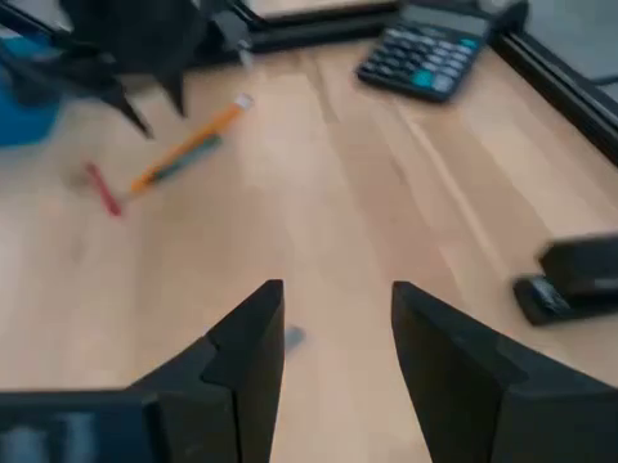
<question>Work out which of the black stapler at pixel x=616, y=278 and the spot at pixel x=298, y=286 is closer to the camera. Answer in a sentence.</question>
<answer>In the comparison between the black stapler at pixel x=616, y=278 and the spot at pixel x=298, y=286, the closer to the camera is the black stapler at pixel x=616, y=278.</answer>
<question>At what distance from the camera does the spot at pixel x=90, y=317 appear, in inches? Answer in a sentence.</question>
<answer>The depth of the spot at pixel x=90, y=317 is 11.9 inches.</answer>
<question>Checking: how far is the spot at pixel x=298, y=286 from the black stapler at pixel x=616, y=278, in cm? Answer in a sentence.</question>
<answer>A straight line from the spot at pixel x=298, y=286 to the black stapler at pixel x=616, y=278 would be 20.3 centimetres long.</answer>
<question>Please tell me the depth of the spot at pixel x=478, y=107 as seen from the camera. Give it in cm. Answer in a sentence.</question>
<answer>Looking through the camera, the spot at pixel x=478, y=107 is about 44.7 centimetres away.</answer>
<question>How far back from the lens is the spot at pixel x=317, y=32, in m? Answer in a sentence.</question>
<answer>The spot at pixel x=317, y=32 sits 0.545 metres from the camera.</answer>
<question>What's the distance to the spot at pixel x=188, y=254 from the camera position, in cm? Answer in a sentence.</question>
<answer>The z-distance from the camera to the spot at pixel x=188, y=254 is 33.6 centimetres.</answer>
